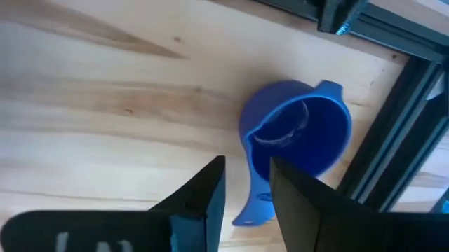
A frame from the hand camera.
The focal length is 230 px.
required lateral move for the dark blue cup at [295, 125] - right
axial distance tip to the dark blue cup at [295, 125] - 3.0 in
